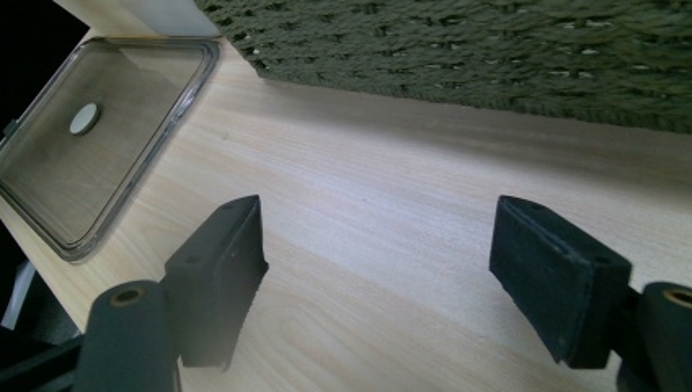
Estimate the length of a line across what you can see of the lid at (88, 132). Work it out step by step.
True size ≈ 20.5 cm
Edges: (29, 224), (150, 39)
Size in the image = sqrt((150 - 29)^2 + (224 - 39)^2) = 221 px
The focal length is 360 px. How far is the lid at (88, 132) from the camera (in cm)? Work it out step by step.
Depth = focal length * true size / size in the image = 360 * 20.5 / 221 = 33.4 cm
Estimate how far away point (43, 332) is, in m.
1.265
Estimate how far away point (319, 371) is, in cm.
14.3
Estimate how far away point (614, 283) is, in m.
0.062
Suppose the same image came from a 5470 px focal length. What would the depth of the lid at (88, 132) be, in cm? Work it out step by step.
Depth = focal length * true size / size in the image = 5470 * 20.5 / 221 = 507.4 cm
